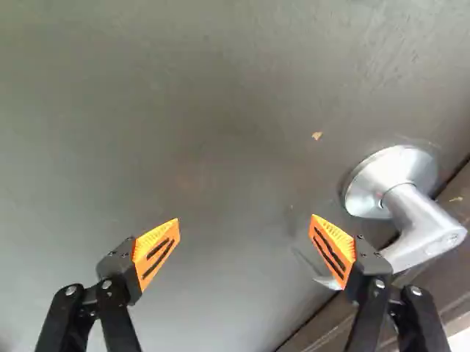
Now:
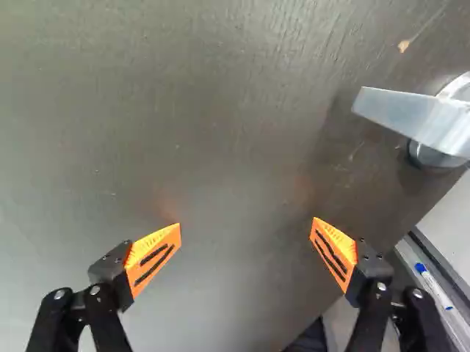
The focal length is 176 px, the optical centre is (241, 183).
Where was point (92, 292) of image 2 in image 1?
on the gripper
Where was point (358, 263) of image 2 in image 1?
on the gripper
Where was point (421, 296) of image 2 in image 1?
on the gripper
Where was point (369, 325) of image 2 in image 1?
on the gripper
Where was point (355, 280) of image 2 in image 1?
on the gripper
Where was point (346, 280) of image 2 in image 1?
on the gripper
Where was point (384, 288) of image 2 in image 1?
on the gripper
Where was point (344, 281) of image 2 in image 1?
on the gripper
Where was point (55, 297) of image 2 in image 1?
on the gripper
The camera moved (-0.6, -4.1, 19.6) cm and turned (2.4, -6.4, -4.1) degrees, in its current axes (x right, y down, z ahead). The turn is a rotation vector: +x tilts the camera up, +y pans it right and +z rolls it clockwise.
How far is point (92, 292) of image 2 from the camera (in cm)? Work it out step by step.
In image 1: it moves with the camera, so can't triangulate
Depth ≈ 9.4 cm
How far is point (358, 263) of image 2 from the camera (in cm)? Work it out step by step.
In image 1: it moves with the camera, so can't triangulate
Depth ≈ 11.4 cm
